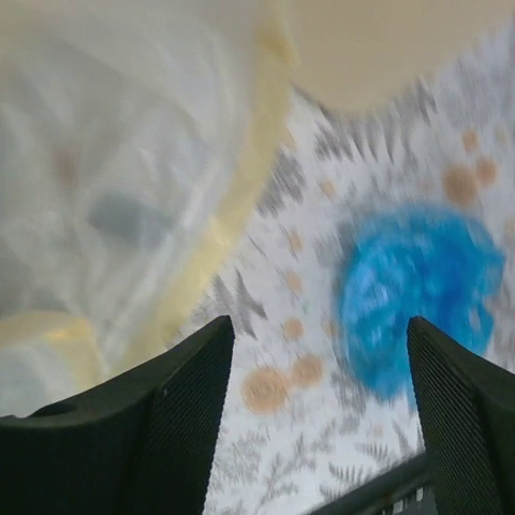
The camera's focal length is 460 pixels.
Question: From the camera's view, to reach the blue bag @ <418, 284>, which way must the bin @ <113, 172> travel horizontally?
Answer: right

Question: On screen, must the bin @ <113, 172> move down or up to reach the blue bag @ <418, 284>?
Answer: down

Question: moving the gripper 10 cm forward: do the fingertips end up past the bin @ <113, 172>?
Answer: No.

